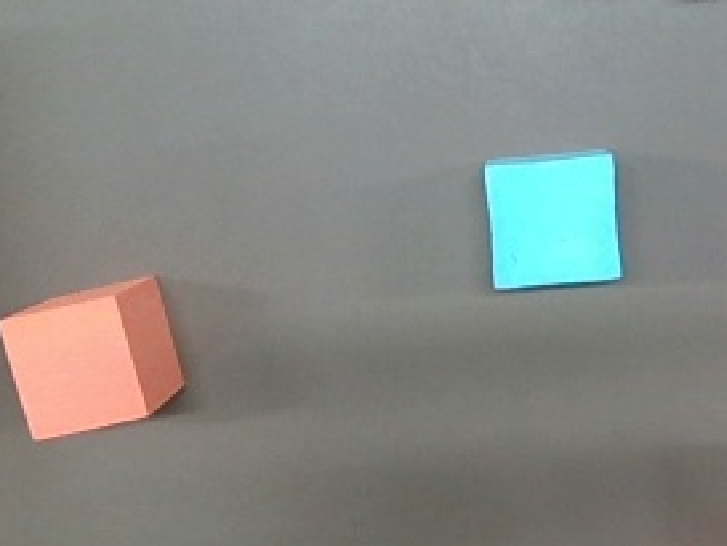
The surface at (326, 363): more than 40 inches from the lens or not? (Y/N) N
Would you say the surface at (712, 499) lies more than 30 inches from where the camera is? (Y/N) N
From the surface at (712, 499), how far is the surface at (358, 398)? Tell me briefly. About 7.9 inches.
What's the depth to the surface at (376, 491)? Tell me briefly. About 22.4 inches from the camera.
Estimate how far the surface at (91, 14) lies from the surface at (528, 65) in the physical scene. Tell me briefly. Estimated: 8.8 inches.
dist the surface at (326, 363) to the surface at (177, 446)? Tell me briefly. About 3.8 inches, straight-line.
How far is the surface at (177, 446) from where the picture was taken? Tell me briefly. Maybe 22.9 inches.
